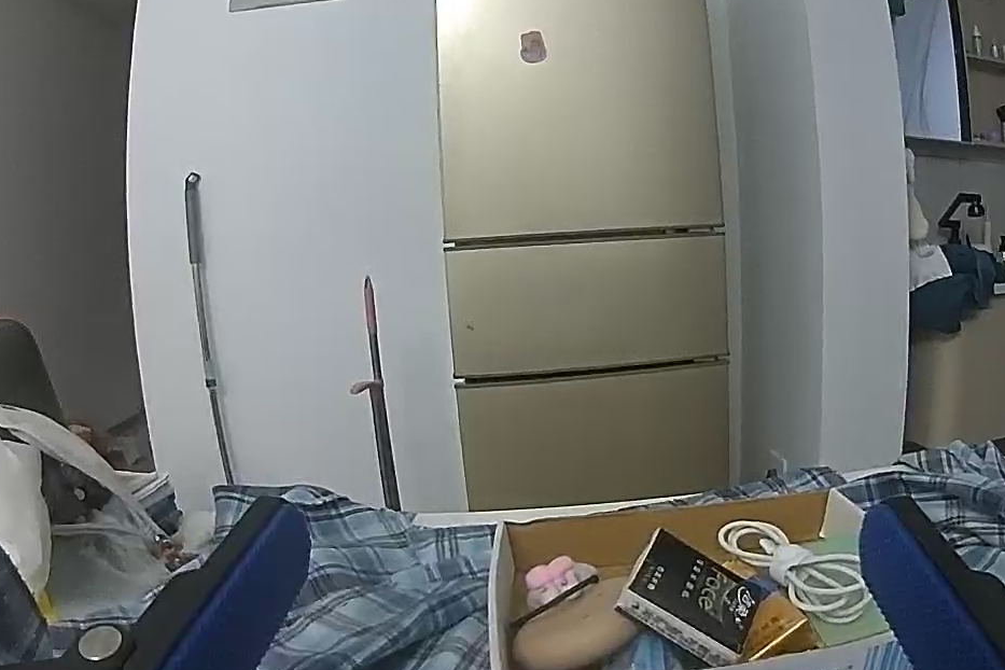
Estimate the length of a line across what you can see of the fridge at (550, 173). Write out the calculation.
Physical size ≈ 51.0 cm
Opposite edges: (443, 180), (720, 164)
Size in the image = √((720 − 443)² + (180 − 164)²) = 277 px
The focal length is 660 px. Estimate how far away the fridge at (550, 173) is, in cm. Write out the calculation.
Distance from the camera = focal length × physical size / size in the image = 660 × 51.0 / 277 = 121.5 cm
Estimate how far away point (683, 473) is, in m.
1.256
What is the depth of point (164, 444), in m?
1.547
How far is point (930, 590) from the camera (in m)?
0.086
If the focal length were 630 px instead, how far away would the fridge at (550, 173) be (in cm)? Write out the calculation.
Distance from the camera = focal length × physical size / size in the image = 630 × 51.0 / 277 = 116.0 cm
